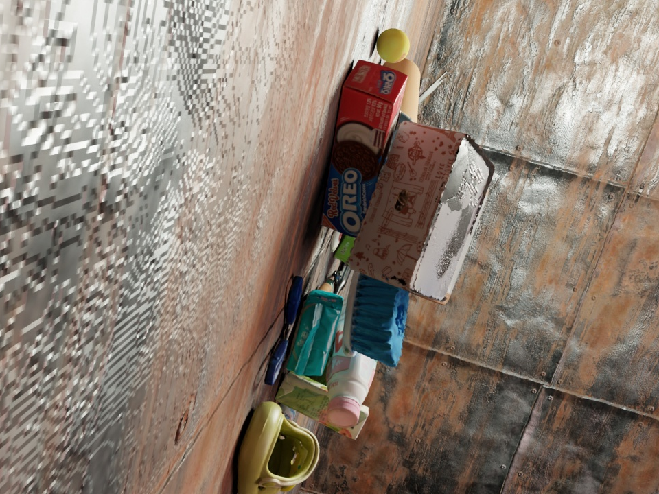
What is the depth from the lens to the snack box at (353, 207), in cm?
112.2
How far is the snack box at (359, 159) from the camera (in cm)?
69.2
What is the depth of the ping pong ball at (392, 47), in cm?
76.2
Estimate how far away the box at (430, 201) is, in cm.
75.9
